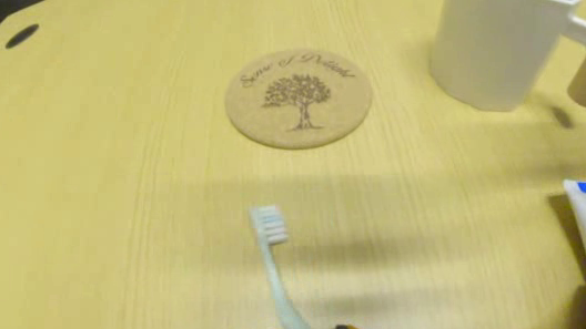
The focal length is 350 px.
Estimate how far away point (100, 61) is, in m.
0.273
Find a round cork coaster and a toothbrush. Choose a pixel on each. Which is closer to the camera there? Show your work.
Round cork coaster: pixel (297, 93), depth ≈ 23.4 cm
Toothbrush: pixel (269, 224), depth ≈ 18.9 cm
Depths: 18.9 < 23.4
Closer to the camera: toothbrush
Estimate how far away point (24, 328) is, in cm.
15.7
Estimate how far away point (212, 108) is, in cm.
23.5
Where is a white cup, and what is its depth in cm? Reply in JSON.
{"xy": [511, 4], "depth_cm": 15.3}
